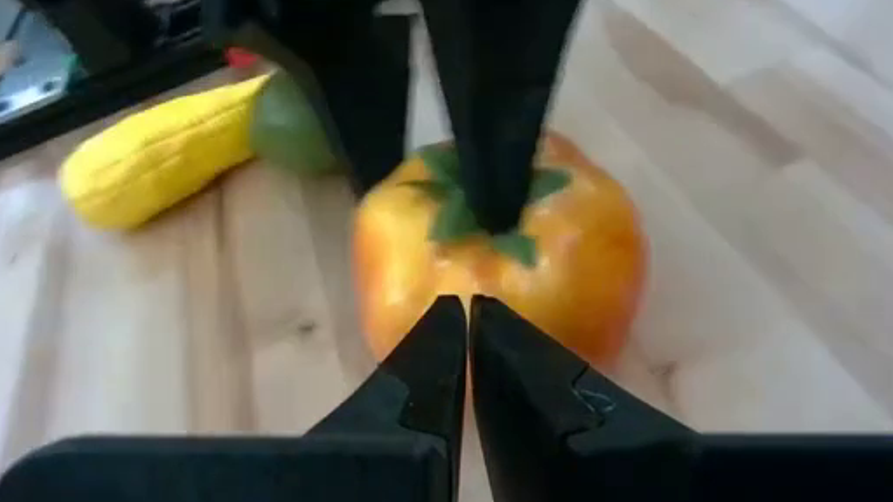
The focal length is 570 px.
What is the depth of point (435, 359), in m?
0.076
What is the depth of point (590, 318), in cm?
12.9
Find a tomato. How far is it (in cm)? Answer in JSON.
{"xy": [562, 269], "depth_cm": 12.6}
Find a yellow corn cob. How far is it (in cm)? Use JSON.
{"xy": [159, 154], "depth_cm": 24.7}
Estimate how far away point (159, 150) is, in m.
0.247
